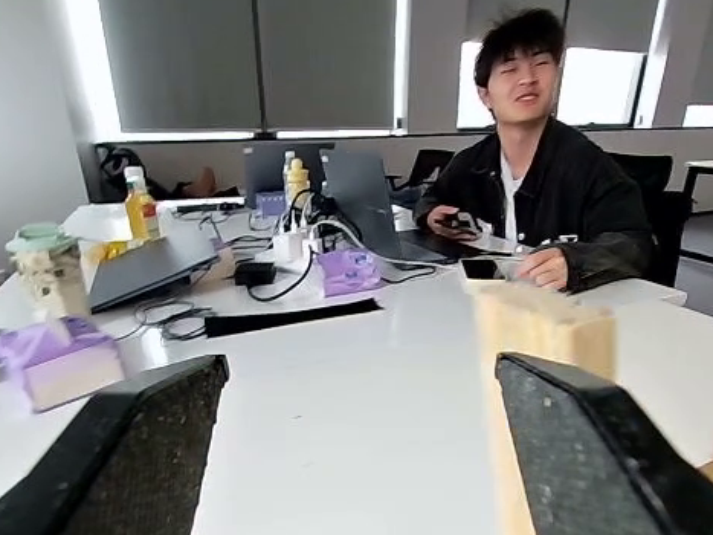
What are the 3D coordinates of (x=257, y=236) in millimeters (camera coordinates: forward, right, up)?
(1411, -299, 91)

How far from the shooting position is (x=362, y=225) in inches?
39.95

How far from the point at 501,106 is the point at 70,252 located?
2.852 ft

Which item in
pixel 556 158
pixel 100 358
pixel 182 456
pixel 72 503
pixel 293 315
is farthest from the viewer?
pixel 556 158

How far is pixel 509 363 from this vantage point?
0.09m

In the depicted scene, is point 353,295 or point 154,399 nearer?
point 154,399

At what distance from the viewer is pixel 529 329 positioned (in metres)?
0.13

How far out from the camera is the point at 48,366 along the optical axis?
483 mm

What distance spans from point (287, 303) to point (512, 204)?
0.61m

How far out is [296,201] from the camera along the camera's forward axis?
111.4 cm

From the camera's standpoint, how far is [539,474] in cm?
7.5

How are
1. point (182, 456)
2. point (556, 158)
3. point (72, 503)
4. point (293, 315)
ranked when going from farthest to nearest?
point (556, 158), point (293, 315), point (182, 456), point (72, 503)

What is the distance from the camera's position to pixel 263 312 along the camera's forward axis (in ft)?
2.58

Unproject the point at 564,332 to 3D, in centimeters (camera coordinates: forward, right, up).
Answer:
(11.7, 5.2, -1.7)

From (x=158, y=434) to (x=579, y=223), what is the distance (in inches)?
42.84

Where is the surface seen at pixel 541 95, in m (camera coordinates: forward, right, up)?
(1.015, 0.376, 0.344)

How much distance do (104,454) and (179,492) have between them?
2.2cm

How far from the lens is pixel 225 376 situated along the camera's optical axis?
0.10m

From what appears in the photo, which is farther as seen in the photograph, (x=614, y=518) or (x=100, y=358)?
(x=100, y=358)

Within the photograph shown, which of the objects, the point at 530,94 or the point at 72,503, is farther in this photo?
the point at 530,94

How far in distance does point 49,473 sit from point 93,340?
21.48 inches

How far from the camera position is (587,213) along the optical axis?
101.0 centimetres
